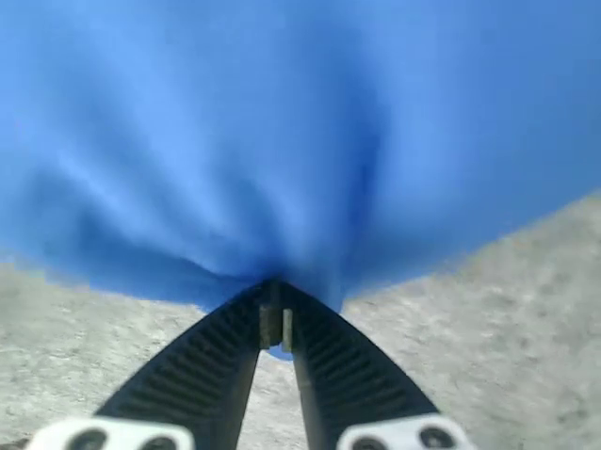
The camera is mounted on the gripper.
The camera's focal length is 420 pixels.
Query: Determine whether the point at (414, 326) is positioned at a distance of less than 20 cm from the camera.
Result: yes
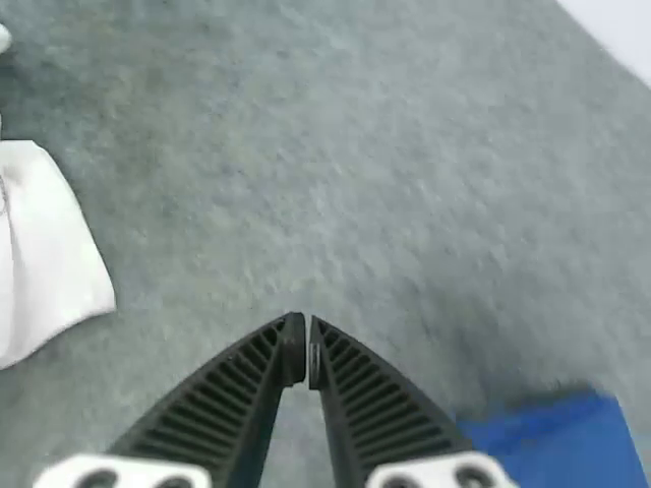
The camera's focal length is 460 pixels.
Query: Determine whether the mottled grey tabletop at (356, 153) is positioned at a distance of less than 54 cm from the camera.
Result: yes
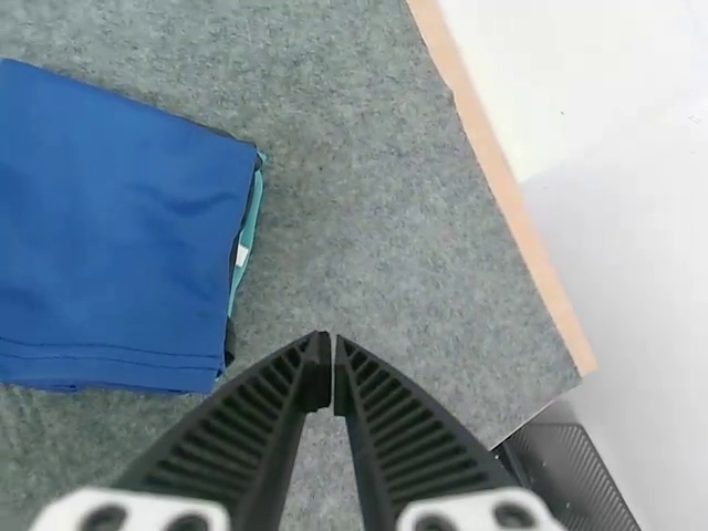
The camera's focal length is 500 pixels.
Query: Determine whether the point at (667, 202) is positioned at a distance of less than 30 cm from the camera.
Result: no
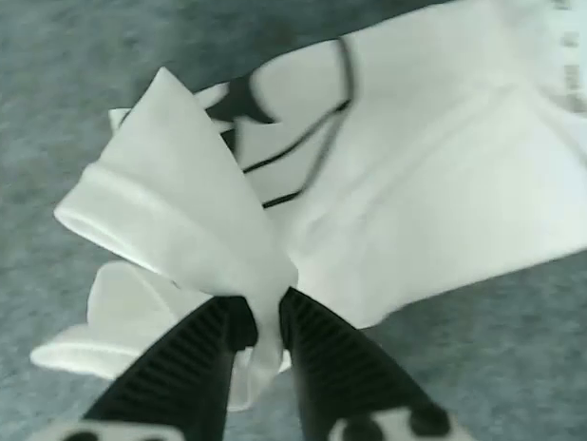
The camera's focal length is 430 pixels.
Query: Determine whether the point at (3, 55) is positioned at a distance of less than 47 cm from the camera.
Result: yes
